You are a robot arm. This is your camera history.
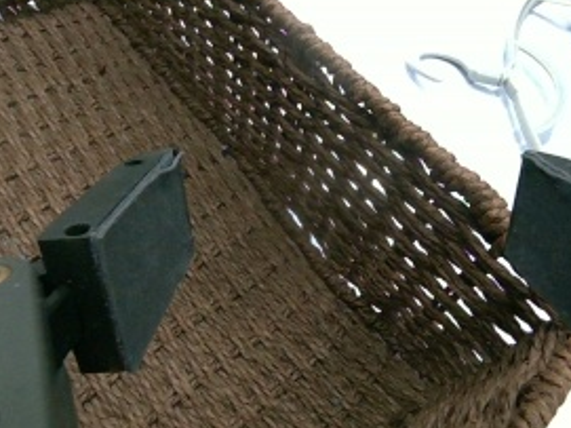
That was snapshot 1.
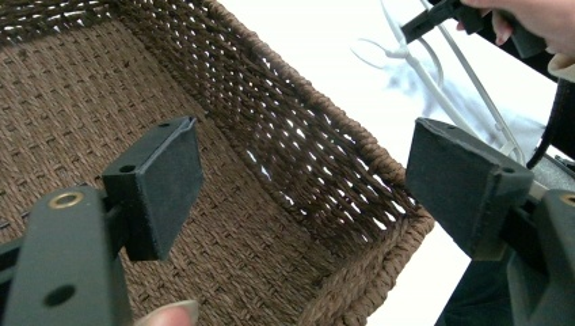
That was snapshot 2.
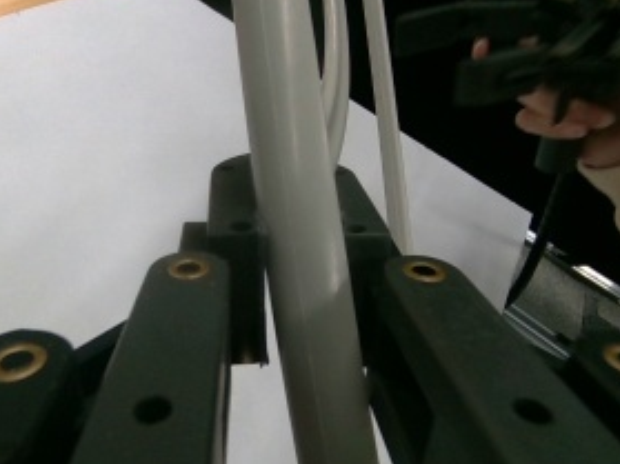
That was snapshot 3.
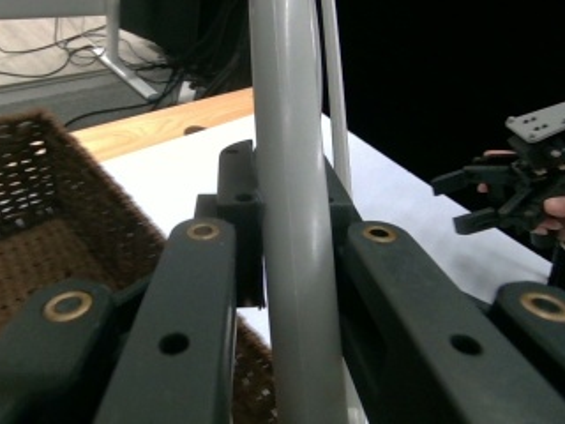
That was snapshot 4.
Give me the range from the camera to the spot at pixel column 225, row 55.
1.969 metres
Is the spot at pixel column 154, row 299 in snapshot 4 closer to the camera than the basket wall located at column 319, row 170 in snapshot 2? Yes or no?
yes
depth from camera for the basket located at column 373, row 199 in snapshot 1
0.195 metres
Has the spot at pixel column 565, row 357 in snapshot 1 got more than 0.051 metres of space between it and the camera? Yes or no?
yes
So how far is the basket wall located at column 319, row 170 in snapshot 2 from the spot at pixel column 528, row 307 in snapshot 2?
0.141 metres
